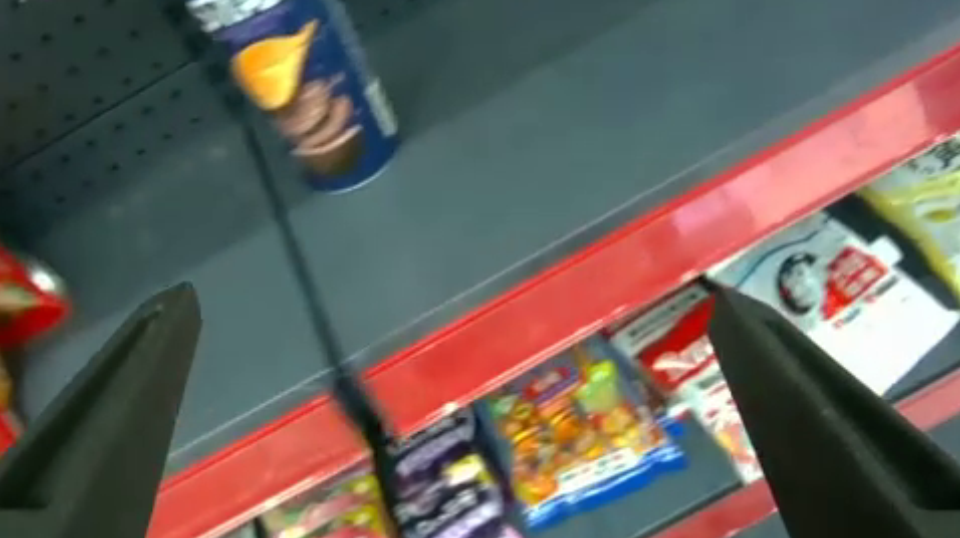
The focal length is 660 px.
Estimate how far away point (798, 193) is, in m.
0.301
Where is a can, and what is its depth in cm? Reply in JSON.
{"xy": [264, 7], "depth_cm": 31.6}
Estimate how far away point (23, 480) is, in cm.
8.2
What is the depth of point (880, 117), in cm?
29.6
